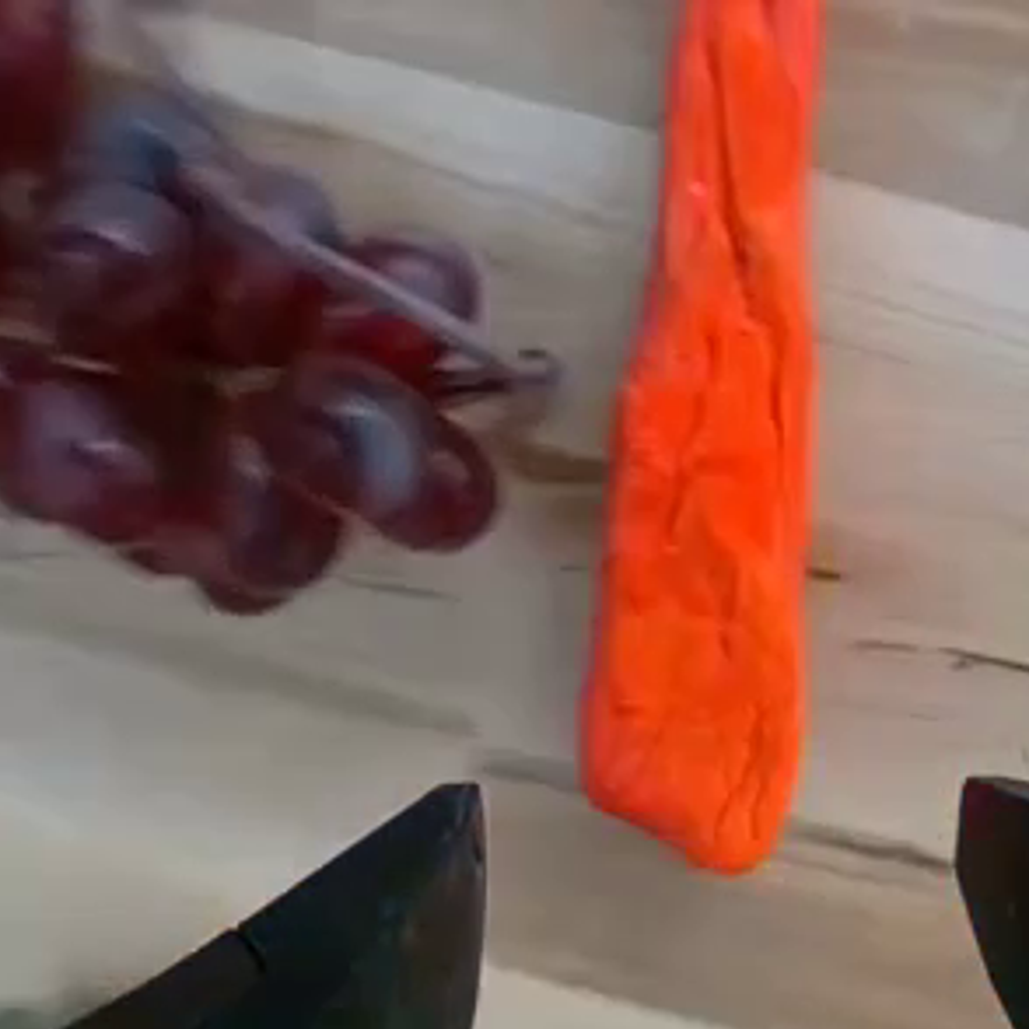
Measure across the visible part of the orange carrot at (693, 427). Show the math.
True size ≈ 2.2 cm
Opposite edges: (620, 419), (808, 440)
Size in the image = √((808 − 620)² + (440 − 419)²) = 189 px
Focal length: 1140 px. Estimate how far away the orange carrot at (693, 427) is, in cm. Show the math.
Distance = focal length × true size / size in the image = 1140 × 2.2 / 189 = 13.3 cm
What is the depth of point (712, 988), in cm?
18.8
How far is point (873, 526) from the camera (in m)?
0.160
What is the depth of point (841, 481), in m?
0.159
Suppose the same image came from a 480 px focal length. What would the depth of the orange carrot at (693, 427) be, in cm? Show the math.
Distance = focal length × true size / size in the image = 480 × 2.2 / 189 = 5.6 cm
